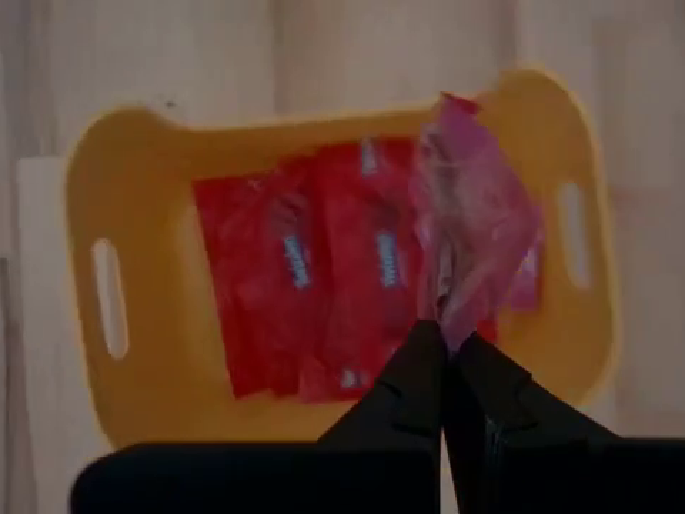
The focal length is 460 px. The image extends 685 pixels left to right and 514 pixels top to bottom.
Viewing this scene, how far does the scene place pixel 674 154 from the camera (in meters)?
0.256

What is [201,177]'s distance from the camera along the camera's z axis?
235 mm

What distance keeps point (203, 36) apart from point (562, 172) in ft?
0.650

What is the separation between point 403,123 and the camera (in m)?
0.214

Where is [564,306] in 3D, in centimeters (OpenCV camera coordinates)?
(10.3, 2.3, 20.5)

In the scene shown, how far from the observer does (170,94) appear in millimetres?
255

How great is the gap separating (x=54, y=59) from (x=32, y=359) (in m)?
0.156

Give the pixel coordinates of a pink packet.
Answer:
(478, 234)

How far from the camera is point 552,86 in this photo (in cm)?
17.7

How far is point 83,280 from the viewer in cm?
18.3

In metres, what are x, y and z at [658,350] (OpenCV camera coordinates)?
(0.187, 0.056, 0.254)

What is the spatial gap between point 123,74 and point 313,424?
204 mm

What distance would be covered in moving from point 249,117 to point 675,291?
0.265 m

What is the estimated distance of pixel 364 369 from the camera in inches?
8.62

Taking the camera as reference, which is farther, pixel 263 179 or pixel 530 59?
pixel 530 59

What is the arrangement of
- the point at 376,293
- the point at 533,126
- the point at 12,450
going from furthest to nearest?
the point at 12,450 → the point at 376,293 → the point at 533,126

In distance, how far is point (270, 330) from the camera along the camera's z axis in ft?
0.757

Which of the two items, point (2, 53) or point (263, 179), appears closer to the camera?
point (263, 179)
